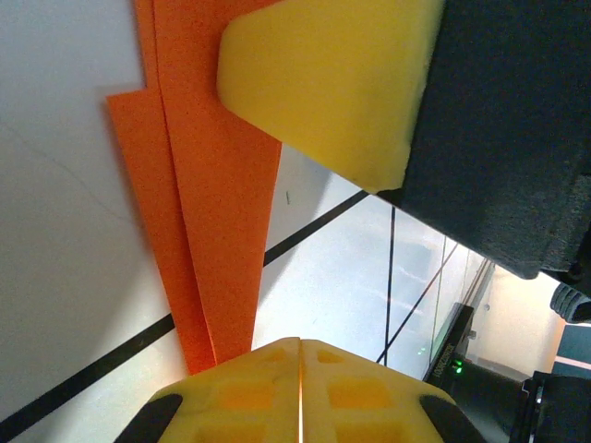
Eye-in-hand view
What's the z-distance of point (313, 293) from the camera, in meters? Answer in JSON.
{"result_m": 0.121}
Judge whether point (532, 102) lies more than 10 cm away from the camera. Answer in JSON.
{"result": false}
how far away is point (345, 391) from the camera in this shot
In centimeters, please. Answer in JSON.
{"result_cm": 7.2}
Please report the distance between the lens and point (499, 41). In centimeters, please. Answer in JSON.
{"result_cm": 4.9}
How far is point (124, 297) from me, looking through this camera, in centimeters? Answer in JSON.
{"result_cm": 6.5}
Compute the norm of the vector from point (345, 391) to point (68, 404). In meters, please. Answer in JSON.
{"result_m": 0.049}
